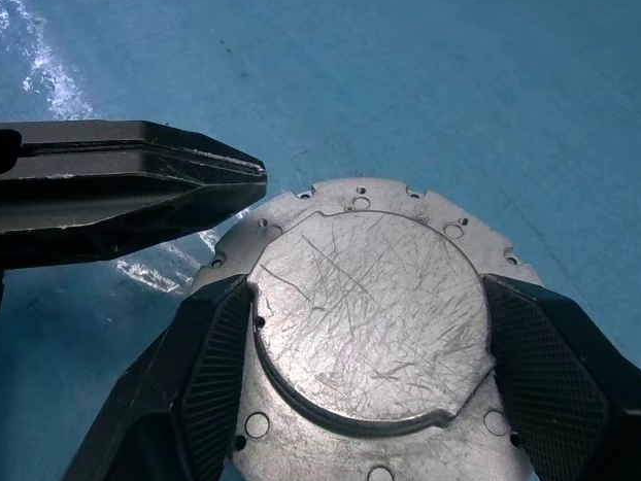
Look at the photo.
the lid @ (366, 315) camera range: 4 inches
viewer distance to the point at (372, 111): 8 inches
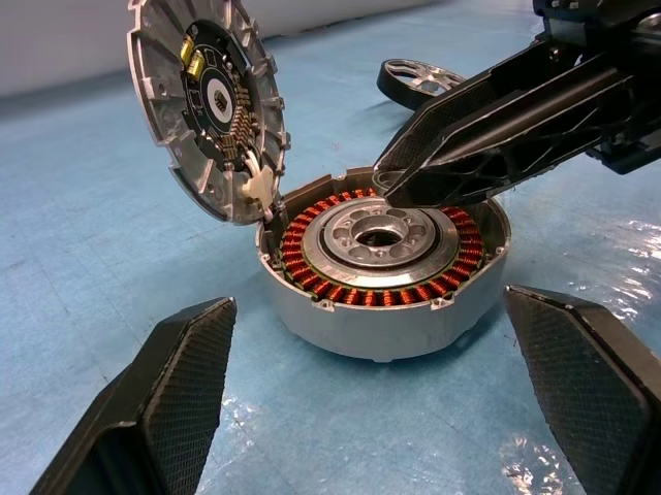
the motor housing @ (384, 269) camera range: 6 inches
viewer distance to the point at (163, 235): 9 inches
